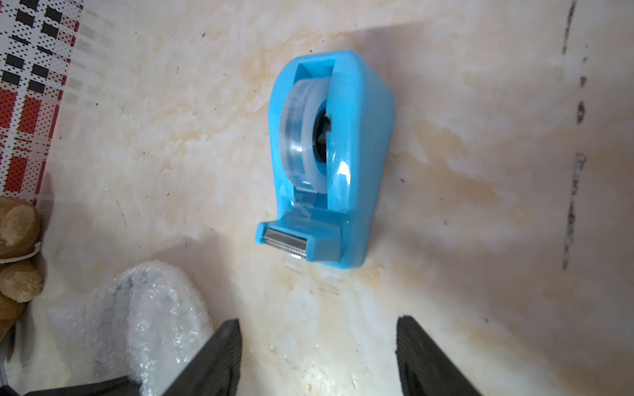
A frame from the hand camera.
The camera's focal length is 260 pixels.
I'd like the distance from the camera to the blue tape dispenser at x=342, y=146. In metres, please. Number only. 0.113
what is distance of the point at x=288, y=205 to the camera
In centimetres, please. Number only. 13.9
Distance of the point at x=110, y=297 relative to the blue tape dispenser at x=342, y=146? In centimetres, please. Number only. 25.6
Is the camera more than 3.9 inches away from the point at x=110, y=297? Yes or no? Yes.
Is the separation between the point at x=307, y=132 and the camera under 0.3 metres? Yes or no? Yes.
